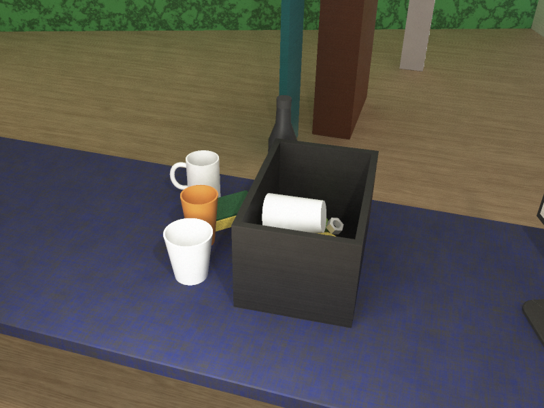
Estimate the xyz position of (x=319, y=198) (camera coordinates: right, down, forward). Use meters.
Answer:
(0.095, -0.010, 1.157)

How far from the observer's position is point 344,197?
114.2 centimetres

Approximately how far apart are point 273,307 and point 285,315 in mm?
24

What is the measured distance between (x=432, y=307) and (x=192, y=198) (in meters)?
0.479

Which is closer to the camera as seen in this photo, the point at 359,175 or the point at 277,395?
the point at 277,395

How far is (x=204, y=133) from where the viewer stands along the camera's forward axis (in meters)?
2.880

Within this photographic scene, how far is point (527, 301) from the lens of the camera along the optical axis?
0.978 m

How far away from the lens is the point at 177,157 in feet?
8.768

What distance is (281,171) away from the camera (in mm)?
1142

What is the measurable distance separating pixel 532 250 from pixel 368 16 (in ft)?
6.212

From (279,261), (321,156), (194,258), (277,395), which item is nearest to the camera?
(277,395)

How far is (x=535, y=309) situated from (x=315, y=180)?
454 mm

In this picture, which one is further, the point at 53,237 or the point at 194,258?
the point at 53,237

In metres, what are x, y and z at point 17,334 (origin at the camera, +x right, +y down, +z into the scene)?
(-0.416, 0.214, 0.936)

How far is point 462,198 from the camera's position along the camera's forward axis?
242.2 centimetres

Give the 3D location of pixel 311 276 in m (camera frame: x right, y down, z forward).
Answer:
(0.061, 0.113, 0.894)

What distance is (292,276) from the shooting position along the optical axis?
2.962ft

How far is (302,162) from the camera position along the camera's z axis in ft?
3.678

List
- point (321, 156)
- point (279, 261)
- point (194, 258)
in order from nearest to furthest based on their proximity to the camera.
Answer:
point (279, 261)
point (194, 258)
point (321, 156)

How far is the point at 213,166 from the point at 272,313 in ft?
1.192

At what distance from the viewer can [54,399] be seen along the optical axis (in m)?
1.550

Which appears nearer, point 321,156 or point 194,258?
point 194,258

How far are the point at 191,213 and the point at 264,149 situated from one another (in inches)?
68.01
